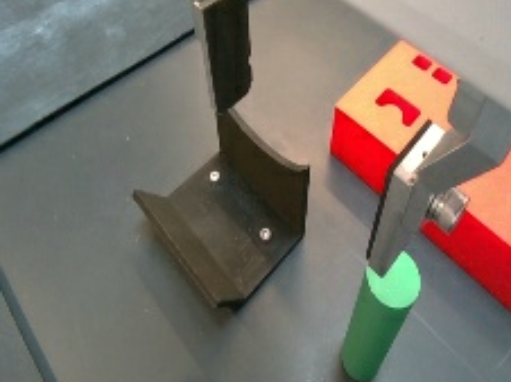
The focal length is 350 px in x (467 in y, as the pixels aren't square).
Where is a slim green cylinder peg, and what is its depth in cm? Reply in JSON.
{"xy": [383, 304], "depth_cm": 20.5}
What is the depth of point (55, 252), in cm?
33.2
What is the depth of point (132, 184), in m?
0.370
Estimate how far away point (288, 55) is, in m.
0.472
